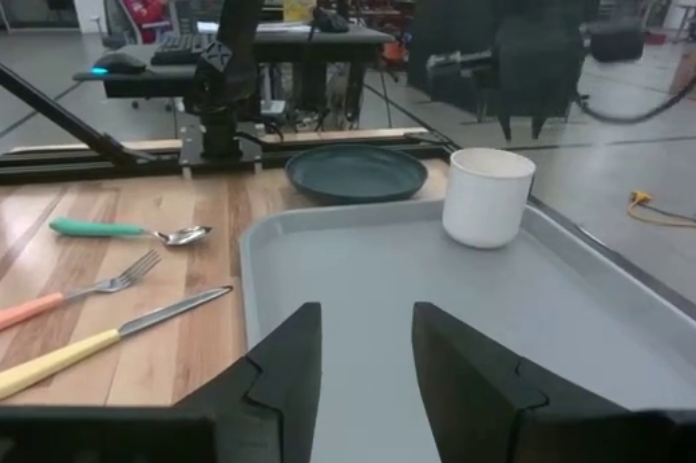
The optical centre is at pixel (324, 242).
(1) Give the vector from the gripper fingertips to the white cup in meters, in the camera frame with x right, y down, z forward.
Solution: (0.149, -0.079, 0.324)
